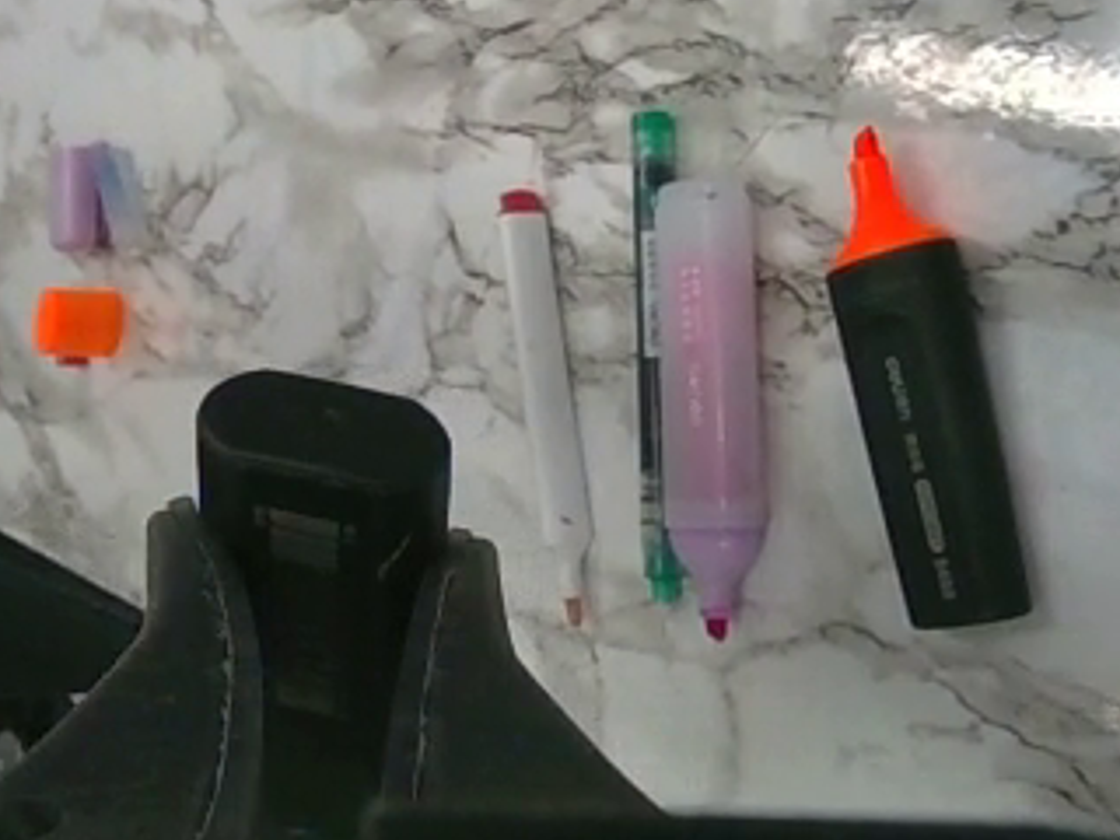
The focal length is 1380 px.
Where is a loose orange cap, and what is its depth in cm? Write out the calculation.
Location: (78, 327)
Endpoints: (36, 327), (124, 327)
Size in the image = 124 - 36 = 88 px
Physical size: about 3.3 cm
Depth = focal length * physical size / size in the image = 1380 * 3.3 / 88 = 51.8 cm
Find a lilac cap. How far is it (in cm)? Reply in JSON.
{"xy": [85, 194], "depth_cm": 54.0}
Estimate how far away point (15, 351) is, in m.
0.61
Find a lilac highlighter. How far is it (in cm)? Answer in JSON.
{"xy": [708, 390], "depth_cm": 30.2}
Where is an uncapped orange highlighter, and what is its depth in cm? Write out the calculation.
Location: (922, 425)
Endpoints: (863, 133), (977, 624)
Size in the image = sqrt((977 - 863)^2 + (624 - 133)^2) = 504 px
Physical size: about 9.9 cm
Depth = focal length * physical size / size in the image = 1380 * 9.9 / 504 = 27.1 cm
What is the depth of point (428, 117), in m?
0.40
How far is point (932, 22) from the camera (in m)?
0.28
